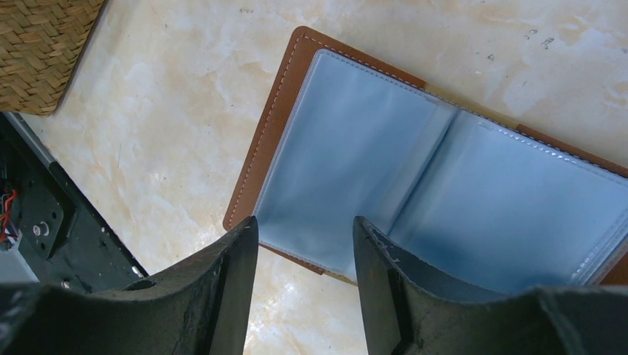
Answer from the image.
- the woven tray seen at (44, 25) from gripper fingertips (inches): 8.2
